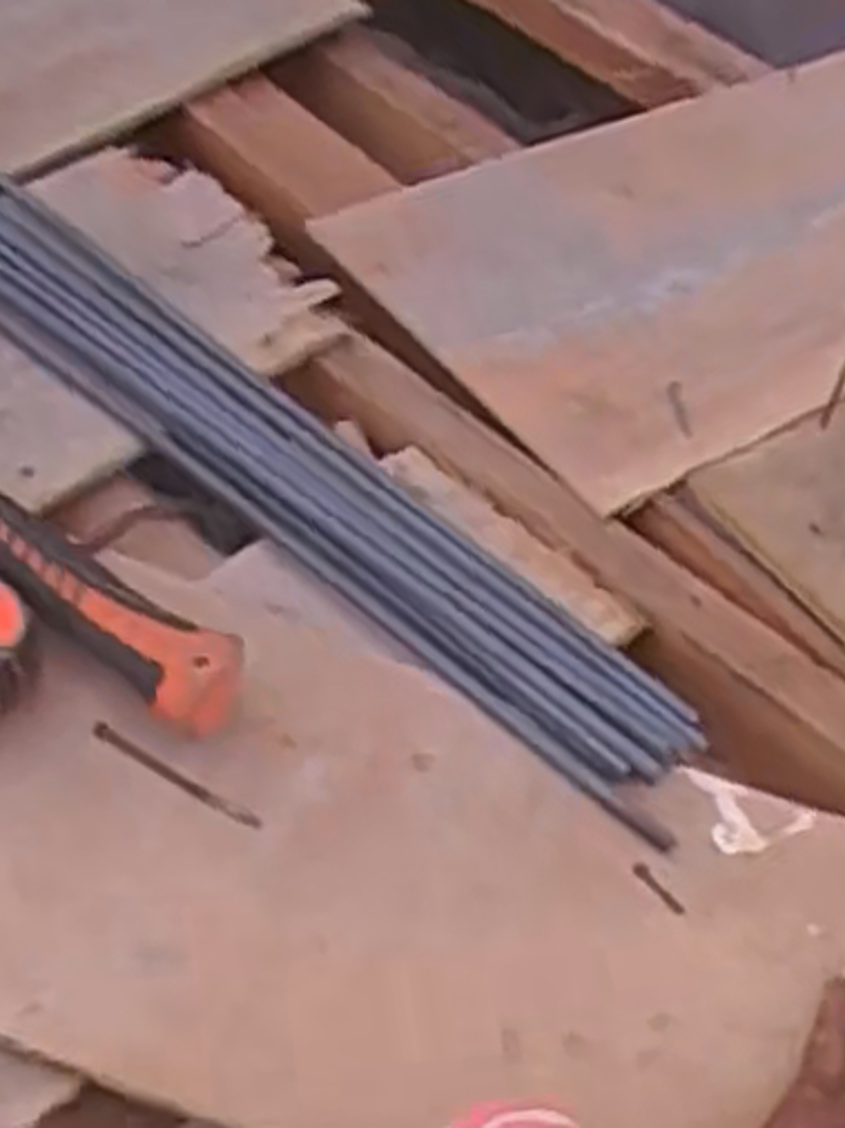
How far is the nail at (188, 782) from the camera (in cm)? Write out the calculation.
Edges: (92, 725), (259, 828)
Real size ≈ 7.3 cm
Size in pixels = √((259 − 92)² + (828 − 725)²) = 196 px
Focal length ≈ 1600 px
Distance = focal length × real size / size in pixels = 1600 × 7.3 / 196 = 59.6 cm
